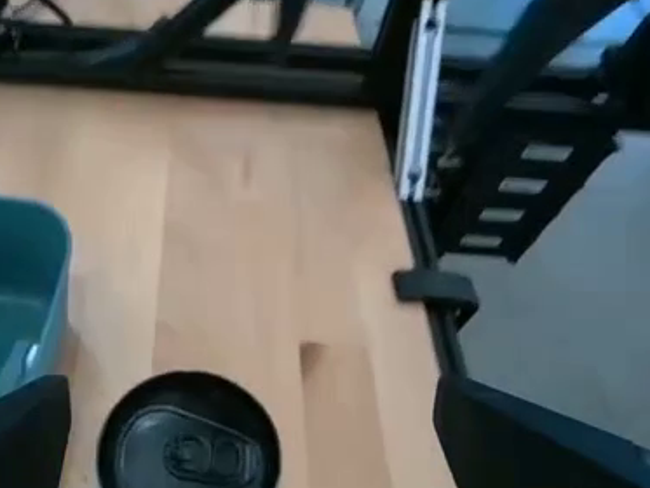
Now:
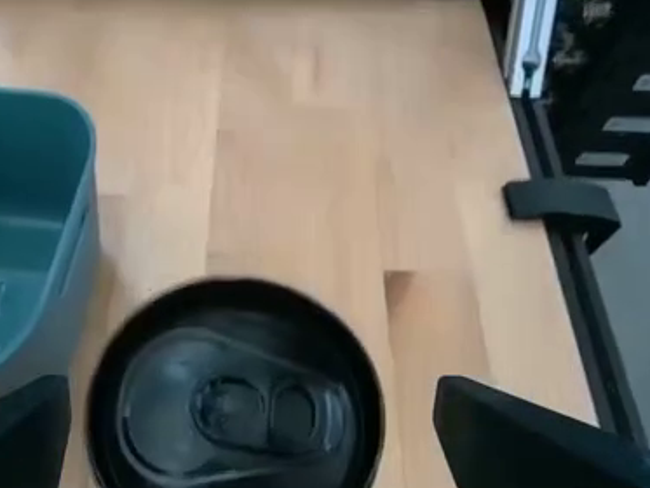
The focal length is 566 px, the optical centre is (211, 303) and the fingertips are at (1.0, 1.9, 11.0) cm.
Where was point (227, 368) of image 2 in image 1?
[185, 430]
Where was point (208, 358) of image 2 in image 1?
[173, 424]
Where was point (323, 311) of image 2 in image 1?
[244, 392]
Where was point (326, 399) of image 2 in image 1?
[246, 449]
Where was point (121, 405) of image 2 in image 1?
[118, 454]
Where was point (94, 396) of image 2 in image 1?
[101, 450]
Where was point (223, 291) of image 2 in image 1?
[182, 380]
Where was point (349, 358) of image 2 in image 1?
[261, 422]
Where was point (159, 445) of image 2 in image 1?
[143, 480]
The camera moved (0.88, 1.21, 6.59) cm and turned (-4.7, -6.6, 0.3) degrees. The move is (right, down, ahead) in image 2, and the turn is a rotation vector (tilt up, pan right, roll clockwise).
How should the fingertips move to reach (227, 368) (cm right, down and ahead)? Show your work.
In image 1: (185, 430)
Lens distortion: small, but there's too little parallax to triangulate reliably
Estimated depth ≈ 10.7 cm
Right of the camera = (x - centre x) × depth / focal length = (227 - 211) × 10.7 / 566 = 0.3 cm
Down from the camera = (y - centre y) × depth / focal length = (368 - 303) × 10.7 / 566 = 1.2 cm
Offset = (right, down, depth) - fingertips = (0.3, 1.2, 10.7) - (1.0, 1.9, 11.0) = (-0.7, -0.7, -0.3) cm
Would closing now pinch that exact spot? yes
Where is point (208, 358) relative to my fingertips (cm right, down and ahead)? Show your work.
In image 1: (173, 424)
Lens distortion: small
With the camera's turn undone = (173, 424) rotated by (4.7, 6.6, -0.3) degrees = (239, 376)
Parallax in x = 239 - 208 = 31 px
Pixels from centre = 239 - 211 = 28 px
Depth = (focal length × move right - pixels from centre × move ahead) / parallax = (566 × 0.88 - 28 × 6.59) / 31 = (498.08 - 184.52) / 31 = 313.56 / 31 = 10.1 cm
Right of the camera = (x - centre x) × depth / focal length = (208 - 211) × 10.1 / 566 = -0.1 cm
Down from the camera = (y - centre y) × depth / focal length = (358 - 303) × 10.1 / 566 = 1.0 cm
Offset = (right, down, depth) - fingertips = (-0.1, 1.0, 10.1) - (1.0, 1.9, 11.0) = (-1.1, -0.9, -0.9) cm
Would closing now pinch that exact spot? maybe
